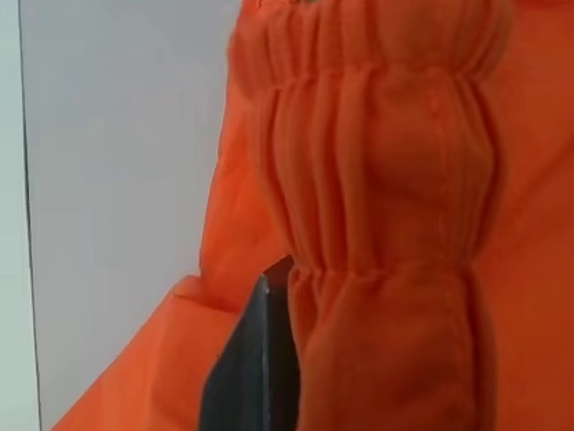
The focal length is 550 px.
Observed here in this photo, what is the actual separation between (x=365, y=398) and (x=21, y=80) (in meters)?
0.315

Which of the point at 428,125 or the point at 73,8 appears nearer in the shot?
the point at 428,125

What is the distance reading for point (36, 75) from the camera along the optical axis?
12.19 inches

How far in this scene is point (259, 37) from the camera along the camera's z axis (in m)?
0.069

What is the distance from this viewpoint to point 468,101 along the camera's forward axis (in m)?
0.071

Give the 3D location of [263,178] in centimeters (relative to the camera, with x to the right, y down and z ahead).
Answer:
(-0.3, -0.5, 7.0)

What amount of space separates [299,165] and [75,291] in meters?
0.221

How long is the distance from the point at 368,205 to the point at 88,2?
307mm

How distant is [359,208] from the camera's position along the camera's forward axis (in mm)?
64

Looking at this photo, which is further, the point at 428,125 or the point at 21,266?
the point at 21,266

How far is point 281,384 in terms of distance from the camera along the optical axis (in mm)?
67

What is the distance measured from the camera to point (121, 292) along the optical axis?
0.813ft

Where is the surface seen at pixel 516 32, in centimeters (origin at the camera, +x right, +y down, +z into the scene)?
(8.9, -7.1, 21.9)

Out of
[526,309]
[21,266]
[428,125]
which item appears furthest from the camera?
[21,266]

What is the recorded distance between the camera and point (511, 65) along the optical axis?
0.704ft

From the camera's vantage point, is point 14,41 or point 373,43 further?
point 14,41

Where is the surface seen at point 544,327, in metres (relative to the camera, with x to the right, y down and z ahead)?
(0.086, 0.038, 0.183)

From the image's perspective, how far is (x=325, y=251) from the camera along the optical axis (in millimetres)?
66

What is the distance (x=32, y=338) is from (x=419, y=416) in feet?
0.787

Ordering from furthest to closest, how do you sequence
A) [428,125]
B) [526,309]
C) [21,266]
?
[21,266]
[526,309]
[428,125]

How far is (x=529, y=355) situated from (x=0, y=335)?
0.779 ft

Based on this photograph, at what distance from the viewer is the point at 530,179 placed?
199 mm
